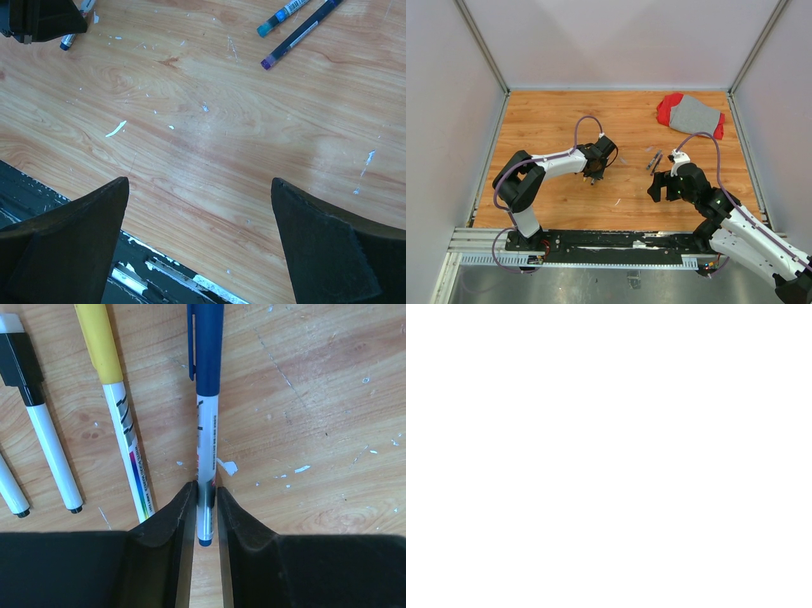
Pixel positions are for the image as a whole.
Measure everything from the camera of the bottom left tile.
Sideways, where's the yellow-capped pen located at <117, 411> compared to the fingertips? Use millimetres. 44 millimetres to the left
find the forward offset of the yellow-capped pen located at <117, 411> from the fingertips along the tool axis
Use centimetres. 1.4 centimetres
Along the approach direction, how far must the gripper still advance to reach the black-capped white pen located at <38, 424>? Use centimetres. 1.3 centimetres
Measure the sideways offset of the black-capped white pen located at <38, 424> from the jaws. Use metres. 0.088 metres to the left
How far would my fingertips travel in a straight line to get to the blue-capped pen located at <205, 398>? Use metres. 0.067 metres
